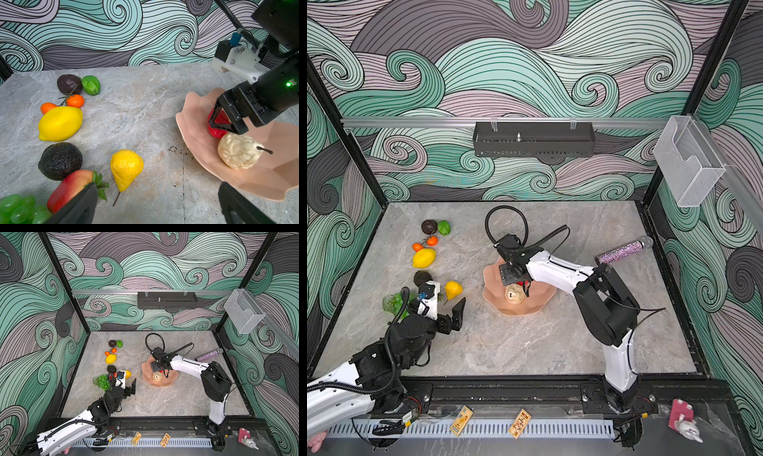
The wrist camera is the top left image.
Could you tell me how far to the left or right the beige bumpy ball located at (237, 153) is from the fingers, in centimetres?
right 13.9
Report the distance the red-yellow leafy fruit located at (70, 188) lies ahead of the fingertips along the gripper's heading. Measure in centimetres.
5.4
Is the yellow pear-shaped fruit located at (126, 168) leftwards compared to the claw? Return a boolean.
True
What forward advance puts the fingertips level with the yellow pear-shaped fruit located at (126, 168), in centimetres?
8.3
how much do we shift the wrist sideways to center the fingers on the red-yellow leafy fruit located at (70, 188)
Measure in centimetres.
left 12.0
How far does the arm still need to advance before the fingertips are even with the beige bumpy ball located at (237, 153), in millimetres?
104
